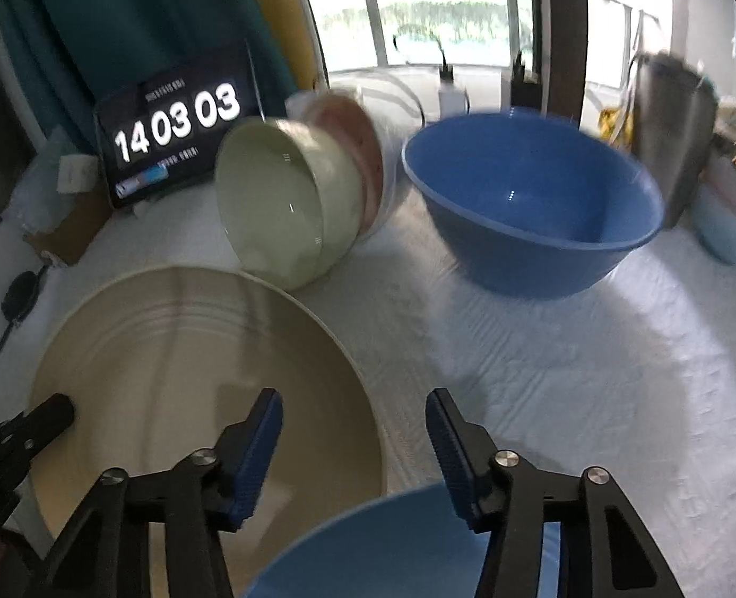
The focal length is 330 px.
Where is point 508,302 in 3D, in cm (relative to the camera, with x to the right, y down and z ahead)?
(9.3, 0.2, 20.2)

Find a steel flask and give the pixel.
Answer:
[676,127]

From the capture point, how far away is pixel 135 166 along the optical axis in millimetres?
318

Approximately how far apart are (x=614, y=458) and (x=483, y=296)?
0.14 metres

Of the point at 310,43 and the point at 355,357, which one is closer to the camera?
the point at 355,357

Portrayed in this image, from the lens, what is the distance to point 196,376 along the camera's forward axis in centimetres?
17.6

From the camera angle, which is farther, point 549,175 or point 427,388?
point 549,175

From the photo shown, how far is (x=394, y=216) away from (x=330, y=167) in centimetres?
11.1

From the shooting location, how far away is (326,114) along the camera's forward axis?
0.20 m

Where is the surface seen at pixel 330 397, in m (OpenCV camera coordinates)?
(-0.019, 0.049, 0.158)

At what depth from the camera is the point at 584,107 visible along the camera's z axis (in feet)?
1.28

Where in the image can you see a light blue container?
[729,227]

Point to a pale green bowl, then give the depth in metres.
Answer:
(278,201), 0.239 metres

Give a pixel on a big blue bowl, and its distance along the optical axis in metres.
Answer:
[533,201], 0.228 metres

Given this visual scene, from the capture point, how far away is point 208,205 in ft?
1.07

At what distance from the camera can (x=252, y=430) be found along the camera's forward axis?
8.7cm

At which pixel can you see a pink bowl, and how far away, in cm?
[357,137], 18.4 cm

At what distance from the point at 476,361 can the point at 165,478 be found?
0.548ft

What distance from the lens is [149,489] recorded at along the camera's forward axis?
0.06m

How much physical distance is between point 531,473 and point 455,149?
208 mm

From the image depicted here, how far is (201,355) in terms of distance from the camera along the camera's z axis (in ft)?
0.58

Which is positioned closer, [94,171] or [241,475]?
[241,475]
